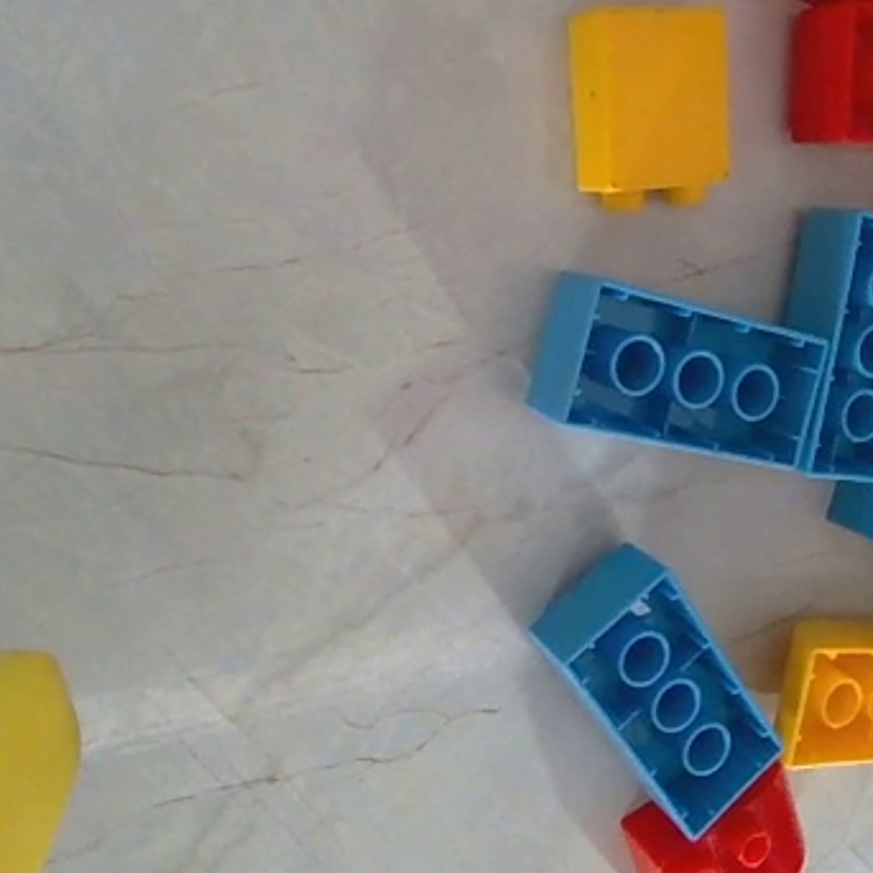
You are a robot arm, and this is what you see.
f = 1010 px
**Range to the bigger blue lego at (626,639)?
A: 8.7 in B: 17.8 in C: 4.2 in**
A

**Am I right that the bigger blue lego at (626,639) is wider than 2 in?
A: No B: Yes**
A

